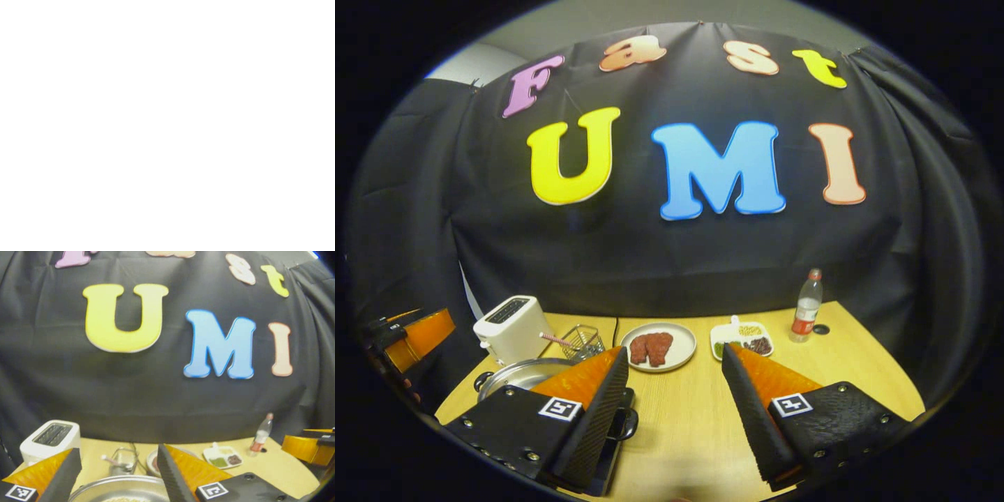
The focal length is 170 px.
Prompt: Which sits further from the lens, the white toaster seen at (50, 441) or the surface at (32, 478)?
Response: white toaster seen at (50, 441)

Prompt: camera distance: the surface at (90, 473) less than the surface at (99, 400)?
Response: yes

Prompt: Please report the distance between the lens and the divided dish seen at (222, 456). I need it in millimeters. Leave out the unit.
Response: 666

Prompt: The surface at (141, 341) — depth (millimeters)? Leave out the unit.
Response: 661

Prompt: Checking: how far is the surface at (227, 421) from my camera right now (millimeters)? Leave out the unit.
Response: 805

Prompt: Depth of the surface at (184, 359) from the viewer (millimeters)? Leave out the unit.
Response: 716

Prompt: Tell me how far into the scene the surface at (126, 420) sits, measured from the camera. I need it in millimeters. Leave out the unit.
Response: 713

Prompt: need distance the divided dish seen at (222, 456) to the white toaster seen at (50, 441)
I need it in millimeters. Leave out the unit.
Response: 699

